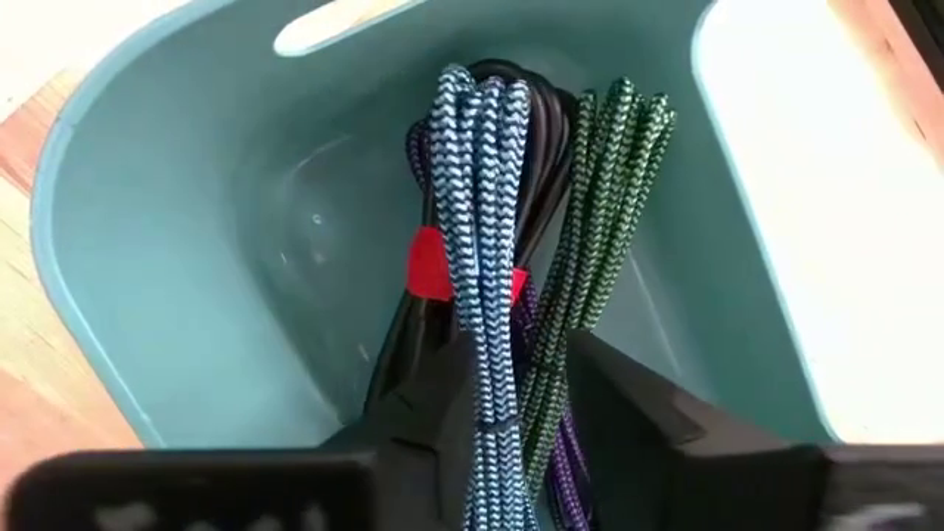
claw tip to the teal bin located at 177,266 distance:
4.5 in
